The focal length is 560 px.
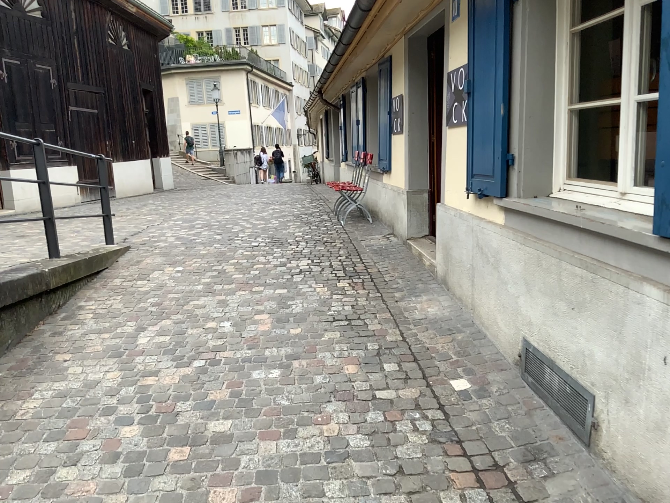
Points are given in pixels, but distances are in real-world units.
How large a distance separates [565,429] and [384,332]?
140 cm

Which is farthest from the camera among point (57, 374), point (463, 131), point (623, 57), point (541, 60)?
point (463, 131)

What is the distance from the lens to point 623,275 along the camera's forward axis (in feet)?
6.36

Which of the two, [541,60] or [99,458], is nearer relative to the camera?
[99,458]

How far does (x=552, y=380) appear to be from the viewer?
250 cm

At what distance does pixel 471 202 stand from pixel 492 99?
66cm

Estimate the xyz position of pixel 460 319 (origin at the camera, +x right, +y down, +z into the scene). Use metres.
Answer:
(0.87, 0.45, 3.69)

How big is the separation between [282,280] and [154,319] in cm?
123

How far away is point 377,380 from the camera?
3.00 metres

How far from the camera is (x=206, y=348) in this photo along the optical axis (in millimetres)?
3469

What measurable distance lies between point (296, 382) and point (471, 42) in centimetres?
225

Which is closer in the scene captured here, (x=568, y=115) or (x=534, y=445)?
(x=534, y=445)

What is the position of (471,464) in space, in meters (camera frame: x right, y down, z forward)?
(0.58, 0.86, 2.27)

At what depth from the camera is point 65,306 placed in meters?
4.30

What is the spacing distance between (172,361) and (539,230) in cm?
217

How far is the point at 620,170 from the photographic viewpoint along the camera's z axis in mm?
2344

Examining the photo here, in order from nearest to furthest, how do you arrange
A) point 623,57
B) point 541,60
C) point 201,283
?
1. point 623,57
2. point 541,60
3. point 201,283

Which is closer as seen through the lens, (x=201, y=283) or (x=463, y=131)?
(x=463, y=131)

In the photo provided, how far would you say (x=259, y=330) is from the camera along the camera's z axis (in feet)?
12.2

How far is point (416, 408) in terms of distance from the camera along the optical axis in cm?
270

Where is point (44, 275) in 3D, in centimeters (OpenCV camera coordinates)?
(-216, 18, 423)

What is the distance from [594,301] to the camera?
2131 millimetres

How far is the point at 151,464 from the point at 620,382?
1.87 m
